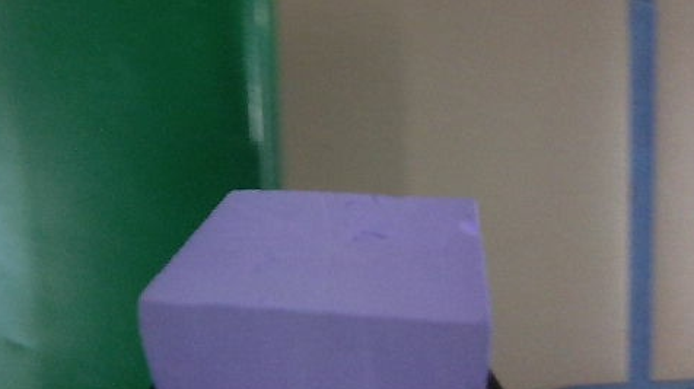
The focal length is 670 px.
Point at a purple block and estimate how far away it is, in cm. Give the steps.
Position in the image: (322, 329)
Endpoints: (142, 339), (490, 339)
Size in pixels = 490 - 142 = 348 px
Physical size: about 6.3 cm
Distance from the camera = focal length * physical size / size in pixels = 670 * 6.3 / 348 = 12.1 cm
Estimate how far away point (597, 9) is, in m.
0.26
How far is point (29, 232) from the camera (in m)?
0.21
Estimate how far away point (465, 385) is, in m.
0.12
